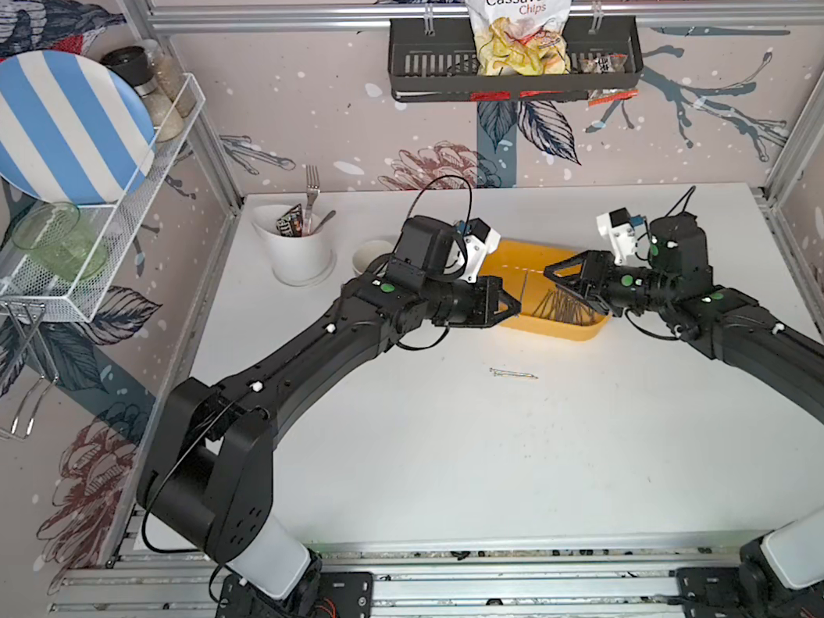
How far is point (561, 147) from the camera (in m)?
1.223
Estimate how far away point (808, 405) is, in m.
0.531
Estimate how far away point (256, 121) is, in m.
1.141
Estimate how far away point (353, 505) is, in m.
0.843
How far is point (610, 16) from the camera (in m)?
0.922
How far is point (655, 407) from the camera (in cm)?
92.7
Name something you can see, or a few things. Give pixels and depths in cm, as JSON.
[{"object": "white utensil holder cup", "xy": [297, 258], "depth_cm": 102.1}, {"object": "metal fork", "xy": [310, 173], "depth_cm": 107.3}, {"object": "red Chuba chips bag", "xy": [522, 27], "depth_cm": 86.9}]
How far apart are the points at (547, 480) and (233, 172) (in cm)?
90.0
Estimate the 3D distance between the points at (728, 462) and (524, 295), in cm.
41.4
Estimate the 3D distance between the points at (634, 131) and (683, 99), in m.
0.113
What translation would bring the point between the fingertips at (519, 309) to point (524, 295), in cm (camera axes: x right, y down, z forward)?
1.0, -1.9, 1.9
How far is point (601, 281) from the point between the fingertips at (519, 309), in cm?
13.5
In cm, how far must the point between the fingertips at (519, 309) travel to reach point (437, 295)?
16.1
